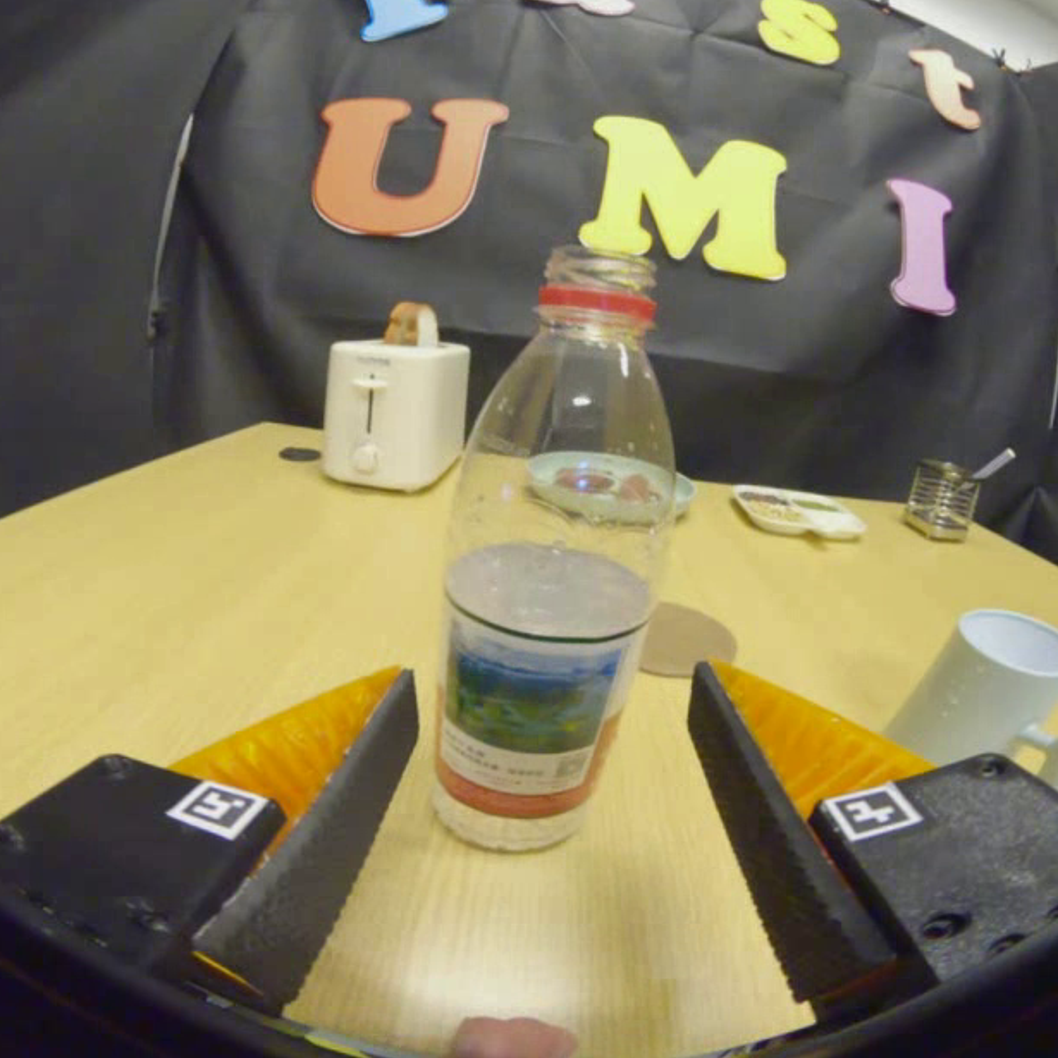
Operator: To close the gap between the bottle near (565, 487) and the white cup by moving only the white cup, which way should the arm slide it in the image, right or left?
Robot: left
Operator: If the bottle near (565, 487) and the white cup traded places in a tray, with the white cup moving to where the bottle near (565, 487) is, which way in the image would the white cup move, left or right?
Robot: left
